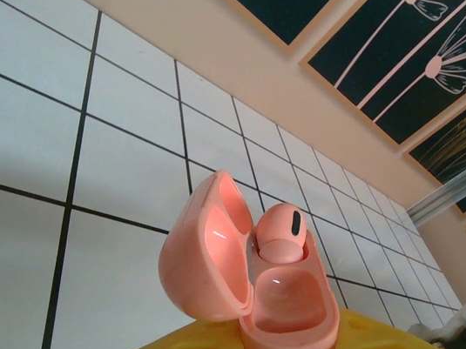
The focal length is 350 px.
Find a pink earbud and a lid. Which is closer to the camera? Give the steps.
Pink earbud: pixel (281, 226), depth ≈ 9.7 cm
Lid: pixel (202, 258), depth ≈ 6.6 cm
Comparison: 6.6 < 9.7
Closer to the camera: lid
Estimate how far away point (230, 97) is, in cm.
52.4
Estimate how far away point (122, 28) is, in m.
0.414
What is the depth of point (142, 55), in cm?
41.0
